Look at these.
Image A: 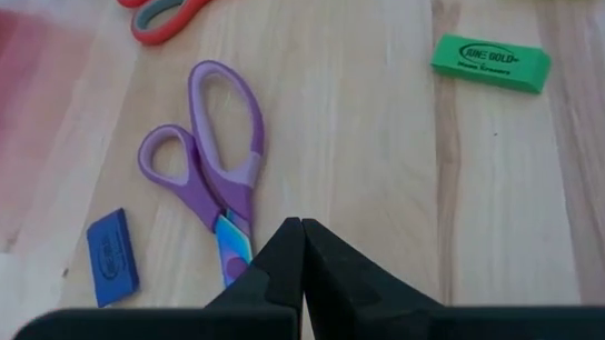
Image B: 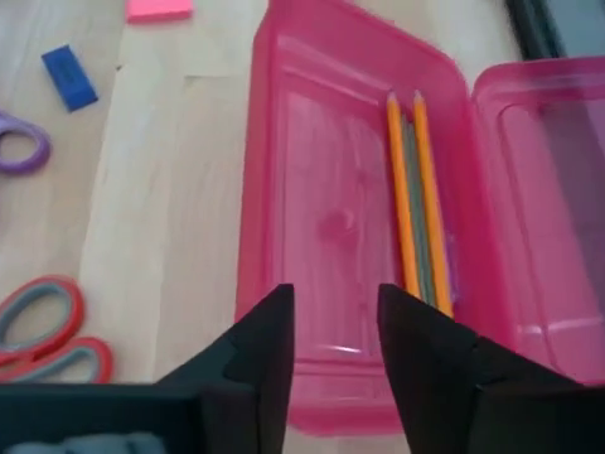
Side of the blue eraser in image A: left.
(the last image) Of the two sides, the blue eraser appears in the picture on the left.
